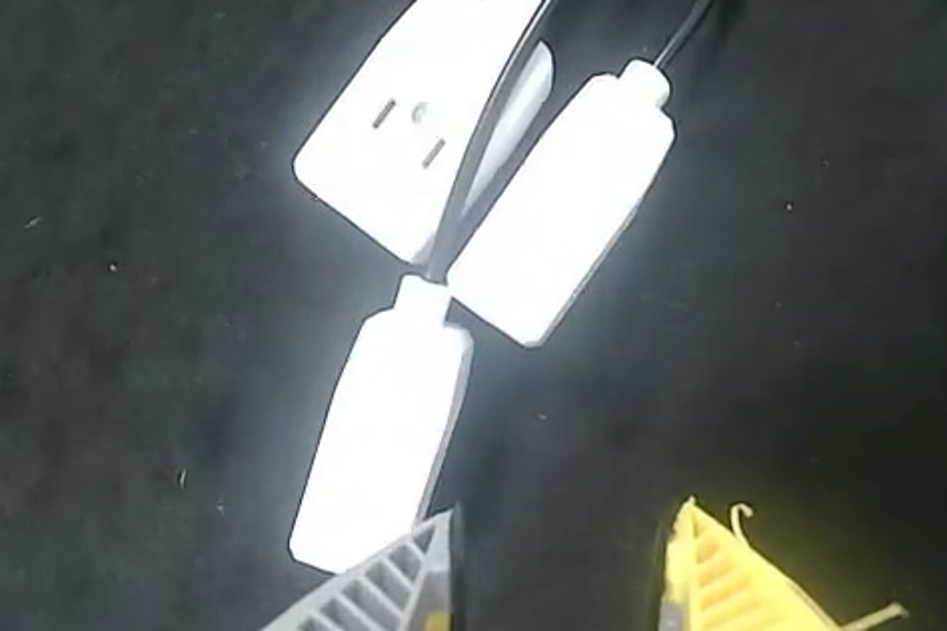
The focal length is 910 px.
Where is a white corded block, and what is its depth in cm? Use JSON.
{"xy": [584, 180], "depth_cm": 15.6}
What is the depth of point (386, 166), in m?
0.17
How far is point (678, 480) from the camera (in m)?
0.18
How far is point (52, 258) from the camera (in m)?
0.19
